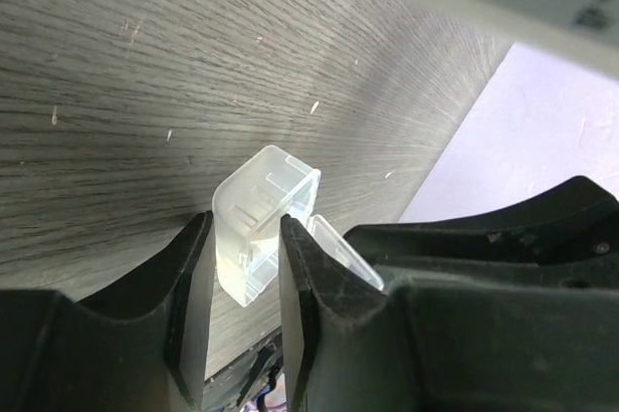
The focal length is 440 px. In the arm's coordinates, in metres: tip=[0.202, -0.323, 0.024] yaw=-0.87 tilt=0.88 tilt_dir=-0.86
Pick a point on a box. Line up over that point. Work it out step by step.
Box: at (266, 202)
Going straight down, the gripper lands at: (241, 225)
Gap right in the image ≈ 0.005 m
Gap up in the image ≈ 0.011 m
Image right, in the arm's axes = (cos(yaw), sin(yaw)) = (cos(-0.87), sin(-0.87)) = (0.645, -0.764)
Image up, in the arm's axes = (-sin(yaw), cos(yaw)) = (0.764, 0.645)
Move = gap right × image right + gap up × image up = 0.005 × (0.645, -0.764) + 0.011 × (0.764, 0.645) = (0.012, 0.003) m
Target = tip + move = (0.202, -0.323) + (0.012, 0.003) = (0.214, -0.320) m
Length of the move = √(0.012² + 0.003²) = 0.012 m
Lined up before moving (within 0.02 m)? 0.012 < 0.02, so yes
